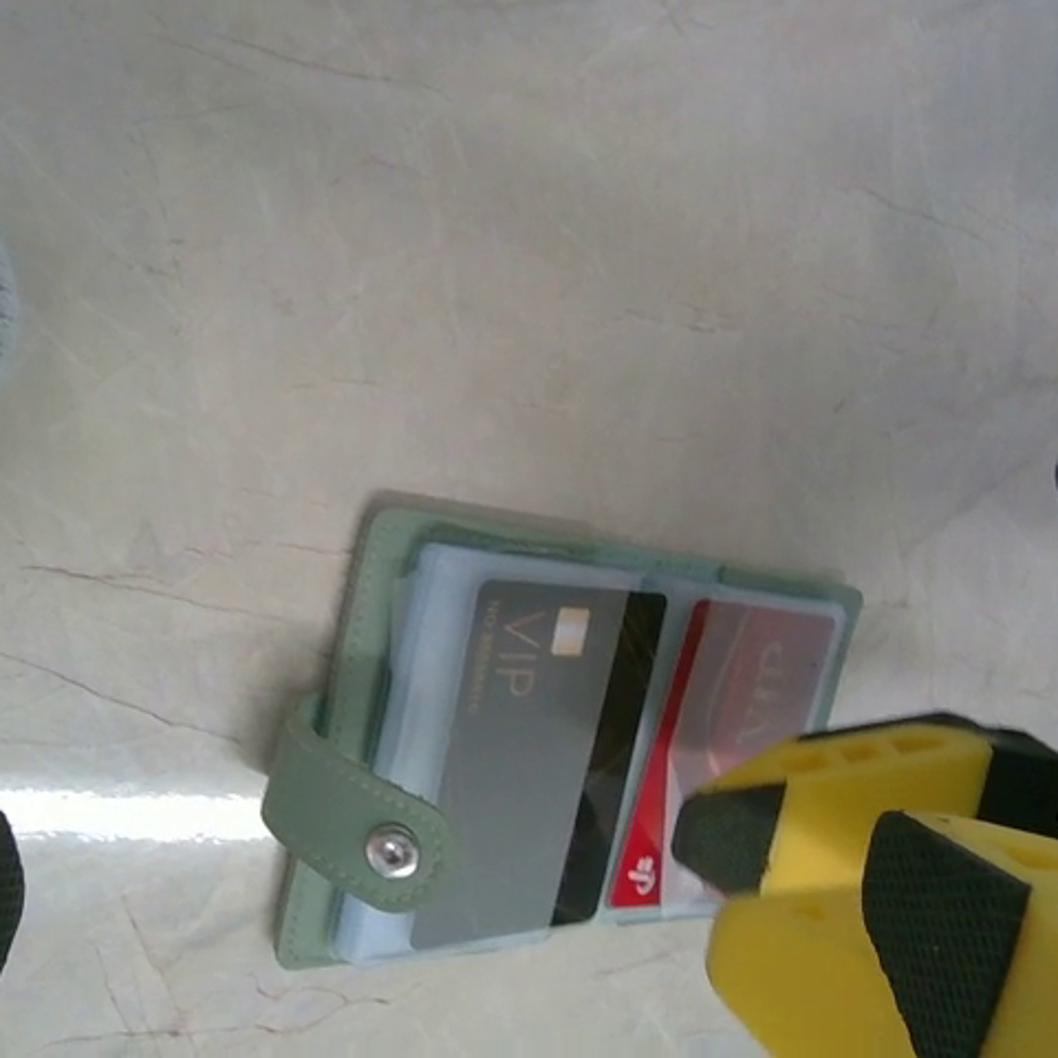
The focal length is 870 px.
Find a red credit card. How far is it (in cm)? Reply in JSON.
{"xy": [752, 662], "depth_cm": 22.8}
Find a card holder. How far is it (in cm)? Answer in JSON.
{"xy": [327, 810], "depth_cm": 15.9}
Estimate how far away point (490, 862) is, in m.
0.201
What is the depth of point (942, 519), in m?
0.271
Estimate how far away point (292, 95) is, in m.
0.154
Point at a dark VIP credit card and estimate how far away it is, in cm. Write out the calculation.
Location: (558, 671)
Edge pixels: (503, 935), (574, 587)
Apparent size = √((574 - 503)² + (935 - 587)²) = 355 px
Real size ≈ 8.7 cm
Depth = focal length · real size / apparent size = 870 · 8.7 / 355 = 21.3 cm
